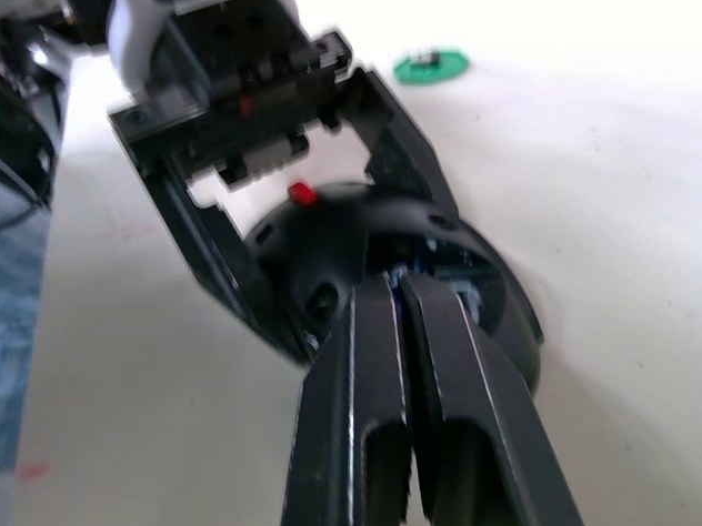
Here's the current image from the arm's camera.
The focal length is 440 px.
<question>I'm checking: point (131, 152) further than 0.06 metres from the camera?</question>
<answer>yes</answer>
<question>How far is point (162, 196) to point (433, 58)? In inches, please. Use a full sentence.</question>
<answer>distance from point (162, 196) to point (433, 58) is roughly 8.9 inches</answer>
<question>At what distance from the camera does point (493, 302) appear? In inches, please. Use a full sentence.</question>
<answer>Along the camera's viewing axis, point (493, 302) is 4.3 inches out.</answer>
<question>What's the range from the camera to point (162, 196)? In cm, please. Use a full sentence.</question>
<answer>Point (162, 196) appears at a camera distance of 12.7 centimetres.</answer>
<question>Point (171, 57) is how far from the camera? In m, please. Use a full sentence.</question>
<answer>Point (171, 57) sits 0.125 metres from the camera.</answer>
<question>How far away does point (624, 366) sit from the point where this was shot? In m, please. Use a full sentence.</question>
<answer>The distance from the camera to point (624, 366) is 0.113 metres.</answer>
